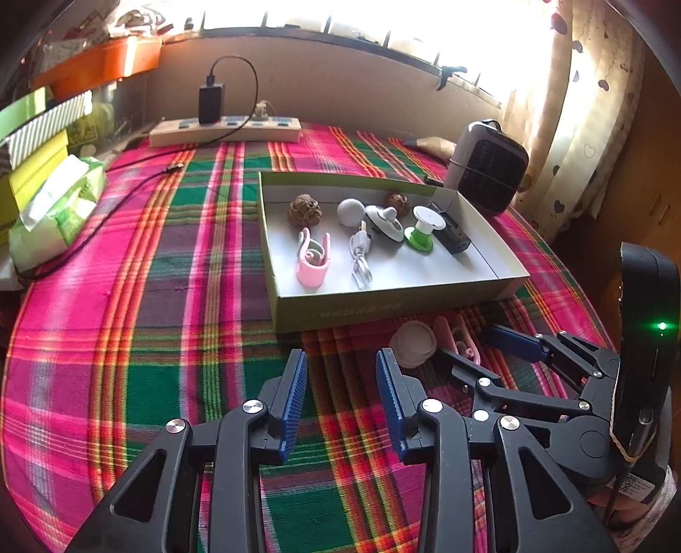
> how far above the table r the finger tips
roughly 0.024 m
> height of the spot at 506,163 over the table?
roughly 0.097 m
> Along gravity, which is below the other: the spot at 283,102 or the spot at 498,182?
the spot at 283,102
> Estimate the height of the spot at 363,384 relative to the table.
roughly 0.000 m
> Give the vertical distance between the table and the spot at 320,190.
roughly 0.019 m
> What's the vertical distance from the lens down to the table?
roughly 0.142 m
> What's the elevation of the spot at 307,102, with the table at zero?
roughly 0.037 m
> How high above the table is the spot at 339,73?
roughly 0.121 m
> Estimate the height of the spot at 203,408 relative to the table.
roughly 0.000 m
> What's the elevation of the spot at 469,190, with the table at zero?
roughly 0.033 m
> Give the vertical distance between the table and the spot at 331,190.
roughly 0.019 m
